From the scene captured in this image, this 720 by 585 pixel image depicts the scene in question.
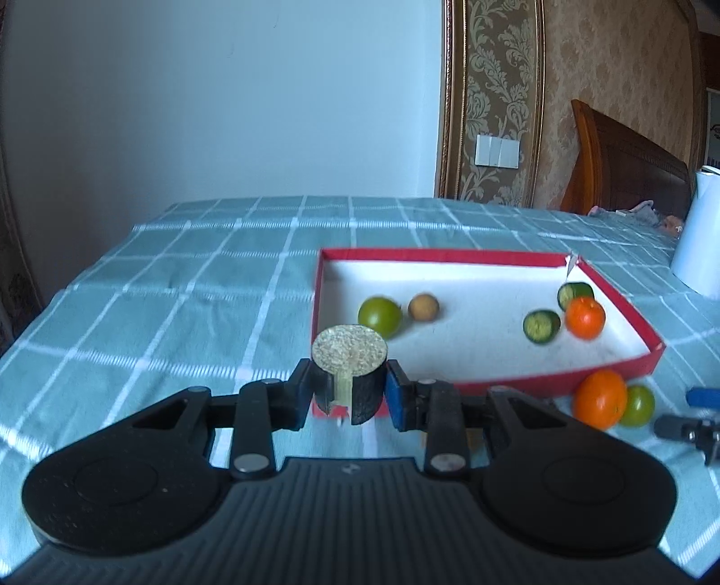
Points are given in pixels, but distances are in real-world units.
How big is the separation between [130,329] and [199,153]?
0.605 m

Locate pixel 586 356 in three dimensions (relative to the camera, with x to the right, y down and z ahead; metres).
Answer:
(0.215, 0.065, 0.244)

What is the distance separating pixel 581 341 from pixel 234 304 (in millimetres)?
336

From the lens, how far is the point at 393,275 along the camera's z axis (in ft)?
1.137

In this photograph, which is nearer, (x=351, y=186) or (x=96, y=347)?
(x=96, y=347)

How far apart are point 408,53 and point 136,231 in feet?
2.550

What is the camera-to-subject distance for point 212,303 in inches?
12.12

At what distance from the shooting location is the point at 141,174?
2.265ft

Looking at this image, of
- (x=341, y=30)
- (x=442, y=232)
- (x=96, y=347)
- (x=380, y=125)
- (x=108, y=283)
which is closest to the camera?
(x=96, y=347)

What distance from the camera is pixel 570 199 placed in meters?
1.042

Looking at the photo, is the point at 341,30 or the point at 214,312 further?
the point at 341,30

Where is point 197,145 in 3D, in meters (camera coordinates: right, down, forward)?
(-0.370, -0.339, 0.707)

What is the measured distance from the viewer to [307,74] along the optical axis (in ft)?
2.295

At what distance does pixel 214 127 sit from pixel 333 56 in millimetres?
340

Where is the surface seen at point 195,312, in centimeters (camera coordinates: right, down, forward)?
(-14.6, 2.6, 29.4)

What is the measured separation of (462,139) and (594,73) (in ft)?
2.747

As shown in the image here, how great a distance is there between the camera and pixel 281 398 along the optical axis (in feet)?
0.319

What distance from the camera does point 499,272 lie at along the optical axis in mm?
353

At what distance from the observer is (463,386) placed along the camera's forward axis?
0.182 metres

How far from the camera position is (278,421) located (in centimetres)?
9.5

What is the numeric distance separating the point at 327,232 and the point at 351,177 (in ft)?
1.440

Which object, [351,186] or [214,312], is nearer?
[214,312]

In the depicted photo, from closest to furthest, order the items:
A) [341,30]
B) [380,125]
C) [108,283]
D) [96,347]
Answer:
[96,347]
[108,283]
[341,30]
[380,125]
